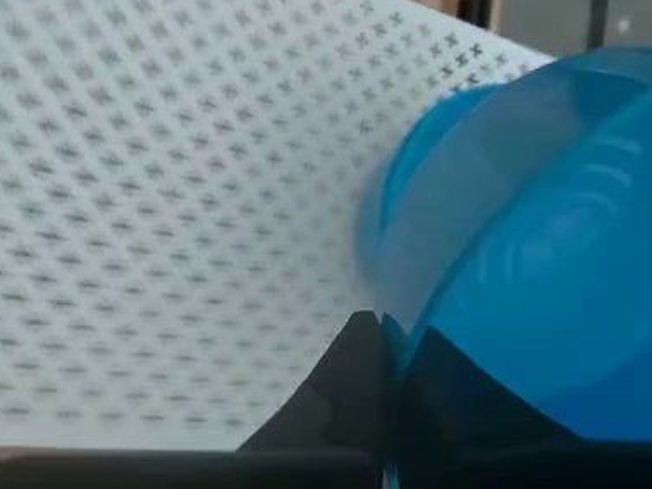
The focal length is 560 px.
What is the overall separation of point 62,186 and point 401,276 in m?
0.158

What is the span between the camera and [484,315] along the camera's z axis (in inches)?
5.63

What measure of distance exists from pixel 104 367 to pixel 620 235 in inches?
7.21

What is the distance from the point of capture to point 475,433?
0.201 feet

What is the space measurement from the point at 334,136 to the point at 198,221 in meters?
0.073

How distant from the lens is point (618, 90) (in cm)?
8.3

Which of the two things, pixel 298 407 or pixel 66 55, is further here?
pixel 66 55

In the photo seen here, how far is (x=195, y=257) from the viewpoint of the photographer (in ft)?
0.749

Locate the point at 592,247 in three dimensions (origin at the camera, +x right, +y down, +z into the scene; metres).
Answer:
(0.070, 0.001, 0.145)

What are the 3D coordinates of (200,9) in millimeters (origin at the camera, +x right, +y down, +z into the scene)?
(-52, -97, 229)

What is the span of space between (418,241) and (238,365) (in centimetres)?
15.3

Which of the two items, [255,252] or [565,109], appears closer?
[565,109]

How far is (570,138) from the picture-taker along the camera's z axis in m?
0.081

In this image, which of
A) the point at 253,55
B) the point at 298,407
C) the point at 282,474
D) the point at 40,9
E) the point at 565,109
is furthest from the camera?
the point at 253,55

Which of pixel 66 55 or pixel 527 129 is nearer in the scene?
pixel 527 129

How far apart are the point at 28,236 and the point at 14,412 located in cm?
6.4

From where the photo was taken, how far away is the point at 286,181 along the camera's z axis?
0.244m

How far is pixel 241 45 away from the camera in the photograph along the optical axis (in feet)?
0.773

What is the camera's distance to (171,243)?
224 mm

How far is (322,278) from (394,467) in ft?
0.537

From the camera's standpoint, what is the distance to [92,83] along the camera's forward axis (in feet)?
0.696

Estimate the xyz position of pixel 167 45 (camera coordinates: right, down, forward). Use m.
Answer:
(-0.064, -0.080, 0.223)

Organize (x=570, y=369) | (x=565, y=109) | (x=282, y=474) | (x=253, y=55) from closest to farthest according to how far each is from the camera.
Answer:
1. (x=282, y=474)
2. (x=565, y=109)
3. (x=570, y=369)
4. (x=253, y=55)
